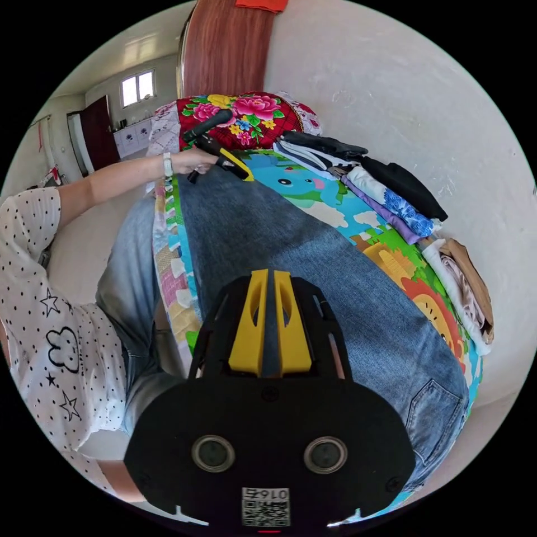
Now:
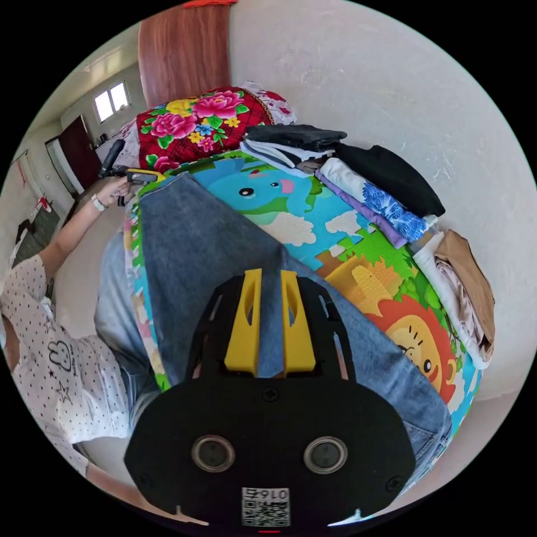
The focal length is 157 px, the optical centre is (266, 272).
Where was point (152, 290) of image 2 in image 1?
[194, 243]
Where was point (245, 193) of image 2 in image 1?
[283, 182]
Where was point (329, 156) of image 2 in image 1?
[353, 165]
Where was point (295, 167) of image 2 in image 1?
[326, 170]
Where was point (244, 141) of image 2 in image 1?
[277, 143]
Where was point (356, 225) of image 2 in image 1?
[376, 221]
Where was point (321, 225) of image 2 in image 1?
[350, 216]
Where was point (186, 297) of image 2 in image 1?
[237, 250]
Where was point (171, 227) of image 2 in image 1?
[215, 195]
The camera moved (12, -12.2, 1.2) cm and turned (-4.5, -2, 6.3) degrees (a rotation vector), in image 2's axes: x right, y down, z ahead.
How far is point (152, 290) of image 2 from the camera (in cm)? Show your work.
In image 1: (194, 243)
Lens distortion: too large to triangulate
Depth ~ 33.5 cm
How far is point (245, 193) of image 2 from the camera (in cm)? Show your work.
In image 1: (283, 182)
Lens distortion: too large to triangulate
Depth ~ 51.6 cm
